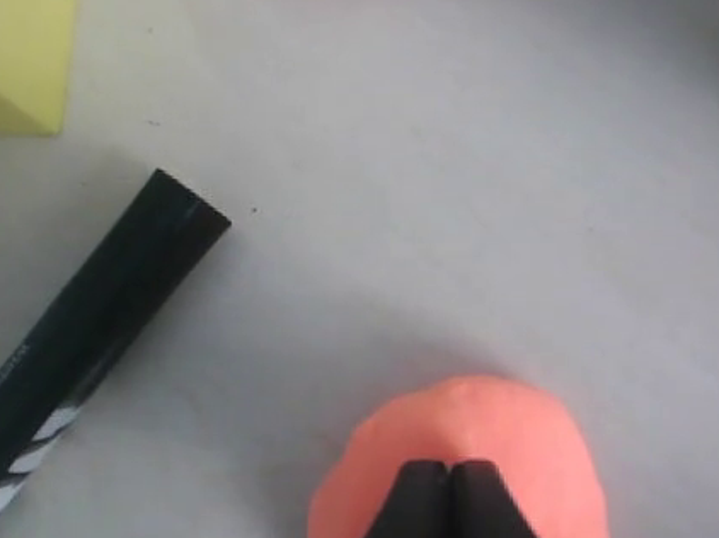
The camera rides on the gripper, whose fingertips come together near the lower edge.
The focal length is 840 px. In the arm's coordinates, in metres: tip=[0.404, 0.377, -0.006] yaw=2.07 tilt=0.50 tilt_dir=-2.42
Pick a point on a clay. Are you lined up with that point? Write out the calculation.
Clay: at (529, 445)
Going straight down, the gripper lands at: (464, 507)
Offset right in the picture ≈ 0.011 m
Offset up in the picture ≈ 0.011 m
Picture right, in the arm's axes = (cos(yaw), sin(yaw)) = (cos(2.07), sin(2.07)) = (-0.479, 0.878)
Picture up, in the arm's axes = (-sin(yaw), cos(yaw)) = (-0.878, -0.479)
Move = offset right * picture right + offset up * picture up = 0.011 * (-0.479, 0.878) + 0.011 * (-0.878, -0.479) = (-0.015, 0.004) m
New position = tip + move = (0.404, 0.377) + (-0.015, 0.004) = (0.389, 0.381) m
Distance to move = sqrt((-0.015)^2 + 0.004^2) = 0.016 m
Lined up (within 0.02 m)? 0.016 < 0.02, so yes
